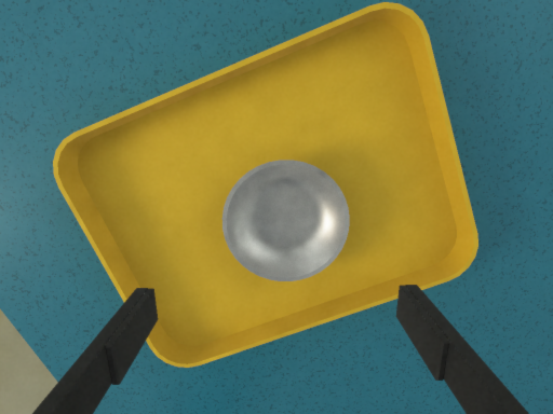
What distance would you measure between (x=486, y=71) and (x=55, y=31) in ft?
0.971

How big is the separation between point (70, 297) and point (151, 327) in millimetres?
199

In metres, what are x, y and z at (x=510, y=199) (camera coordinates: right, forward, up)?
(0.179, 0.238, 0.005)

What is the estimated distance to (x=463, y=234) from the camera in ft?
0.758

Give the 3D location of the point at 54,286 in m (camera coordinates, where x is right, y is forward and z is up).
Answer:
(-0.183, 0.255, -0.065)

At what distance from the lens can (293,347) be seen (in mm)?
270

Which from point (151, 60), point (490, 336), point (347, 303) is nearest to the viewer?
point (151, 60)

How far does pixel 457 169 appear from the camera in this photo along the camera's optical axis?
20.8cm

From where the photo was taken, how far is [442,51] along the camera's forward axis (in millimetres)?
212

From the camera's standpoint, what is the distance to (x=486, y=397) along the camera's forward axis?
6.9 cm

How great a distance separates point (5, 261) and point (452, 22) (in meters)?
0.378

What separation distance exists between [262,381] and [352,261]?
13.8 cm

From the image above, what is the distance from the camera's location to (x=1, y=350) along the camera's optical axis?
0.488 metres

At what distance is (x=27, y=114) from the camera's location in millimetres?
223

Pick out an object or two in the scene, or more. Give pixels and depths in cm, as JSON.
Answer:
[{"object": "bowl", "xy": [285, 220], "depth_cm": 23.4}, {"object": "tray", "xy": [250, 116], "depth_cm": 22.0}]

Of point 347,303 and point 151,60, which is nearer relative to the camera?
point 151,60

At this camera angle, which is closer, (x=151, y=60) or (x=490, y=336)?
(x=151, y=60)

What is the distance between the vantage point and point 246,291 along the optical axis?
0.253 meters
